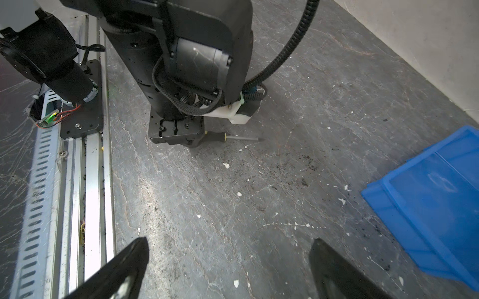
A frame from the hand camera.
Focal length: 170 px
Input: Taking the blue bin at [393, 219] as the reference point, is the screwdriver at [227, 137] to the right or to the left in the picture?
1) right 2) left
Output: 2) left
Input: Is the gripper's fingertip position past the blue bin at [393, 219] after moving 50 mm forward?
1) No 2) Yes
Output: 1) No
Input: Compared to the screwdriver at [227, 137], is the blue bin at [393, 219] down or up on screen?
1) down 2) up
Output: 1) down
